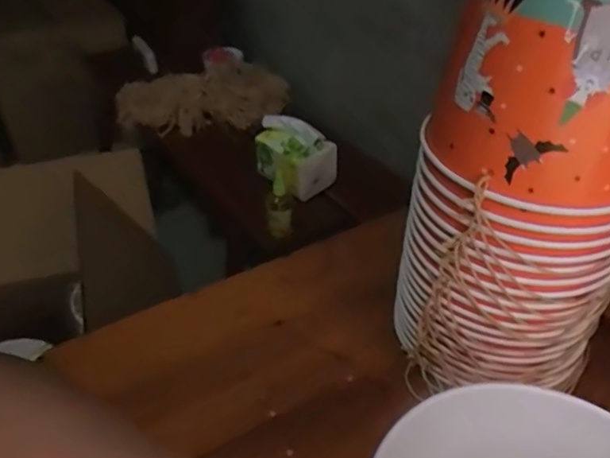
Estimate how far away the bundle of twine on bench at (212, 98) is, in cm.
128.7
